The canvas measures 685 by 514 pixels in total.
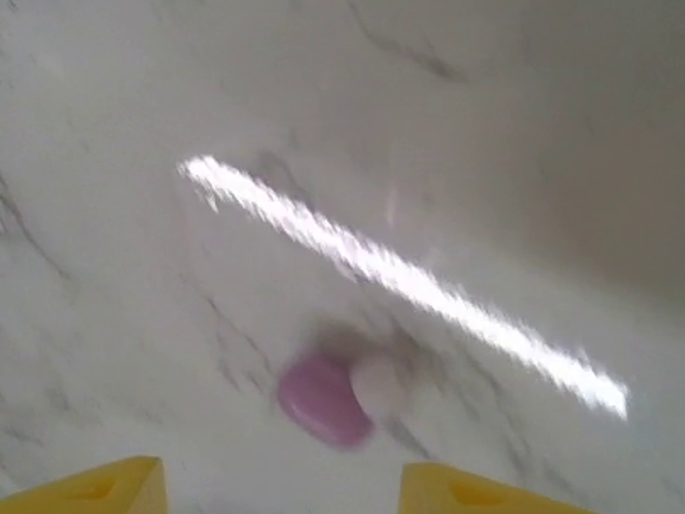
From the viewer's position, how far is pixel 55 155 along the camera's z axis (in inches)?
5.85

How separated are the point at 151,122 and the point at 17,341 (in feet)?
0.288

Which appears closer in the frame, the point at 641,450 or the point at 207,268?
the point at 641,450

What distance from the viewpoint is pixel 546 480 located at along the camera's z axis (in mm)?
135

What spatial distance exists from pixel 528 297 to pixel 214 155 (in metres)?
0.065

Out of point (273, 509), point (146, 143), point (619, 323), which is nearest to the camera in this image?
point (619, 323)

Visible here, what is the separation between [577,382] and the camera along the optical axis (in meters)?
0.124

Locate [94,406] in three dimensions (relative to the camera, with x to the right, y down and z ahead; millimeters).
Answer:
(-69, 41, 181)

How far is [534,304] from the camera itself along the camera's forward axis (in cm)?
12.1

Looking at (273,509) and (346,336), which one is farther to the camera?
(273,509)

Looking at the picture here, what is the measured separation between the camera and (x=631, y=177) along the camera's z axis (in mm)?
106

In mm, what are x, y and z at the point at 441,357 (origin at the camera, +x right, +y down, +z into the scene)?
(19, 19, 132)

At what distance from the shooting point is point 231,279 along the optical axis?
0.144m

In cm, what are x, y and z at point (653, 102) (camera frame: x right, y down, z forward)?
(4.5, -2.3, 10.1)

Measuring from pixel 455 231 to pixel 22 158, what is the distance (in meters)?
0.103

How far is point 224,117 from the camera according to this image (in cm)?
12.8

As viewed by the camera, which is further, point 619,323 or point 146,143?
point 146,143

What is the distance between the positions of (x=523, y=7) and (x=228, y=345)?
3.67 inches

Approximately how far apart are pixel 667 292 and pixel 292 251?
0.066 metres

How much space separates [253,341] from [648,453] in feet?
0.260

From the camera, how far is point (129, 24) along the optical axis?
0.418ft

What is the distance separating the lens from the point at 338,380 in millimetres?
134

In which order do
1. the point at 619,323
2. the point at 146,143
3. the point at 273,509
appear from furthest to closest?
the point at 273,509 > the point at 146,143 > the point at 619,323
